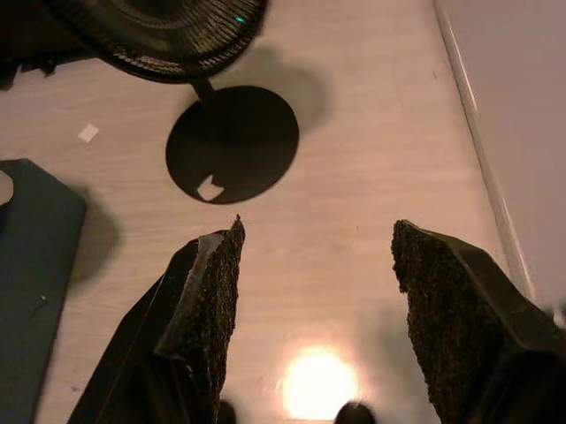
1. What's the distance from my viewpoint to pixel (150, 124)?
933 mm
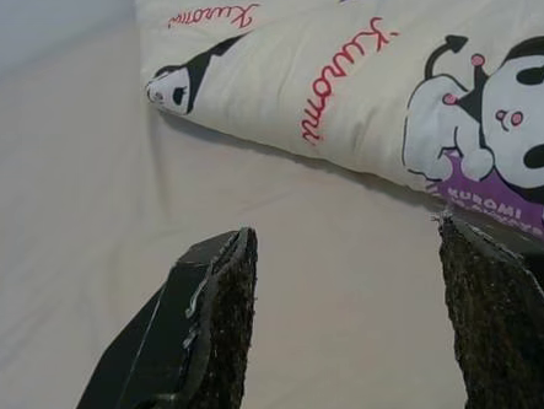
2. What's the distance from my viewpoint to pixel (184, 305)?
74 mm
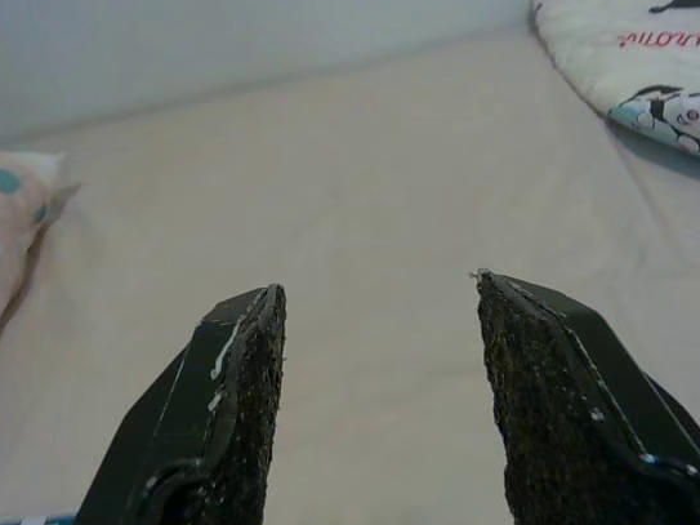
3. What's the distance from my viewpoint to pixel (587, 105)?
659 mm
